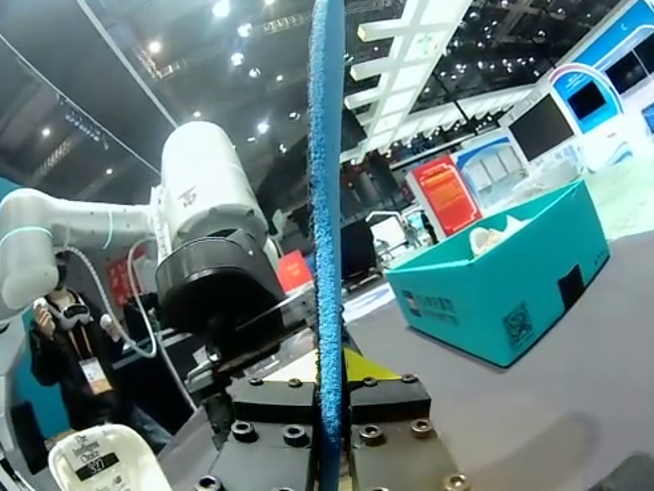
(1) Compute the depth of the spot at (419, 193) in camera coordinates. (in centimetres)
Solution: Approx. 657.4 cm.
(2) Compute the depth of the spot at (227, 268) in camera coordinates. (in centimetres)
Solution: Approx. 15.0 cm.
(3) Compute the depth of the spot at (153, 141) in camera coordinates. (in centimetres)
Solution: Approx. 484.7 cm.
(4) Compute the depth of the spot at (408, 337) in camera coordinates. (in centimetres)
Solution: Approx. 56.0 cm.
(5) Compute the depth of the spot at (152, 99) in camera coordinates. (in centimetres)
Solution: Approx. 403.8 cm.
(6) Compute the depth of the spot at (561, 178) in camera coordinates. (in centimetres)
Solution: Approx. 432.4 cm.
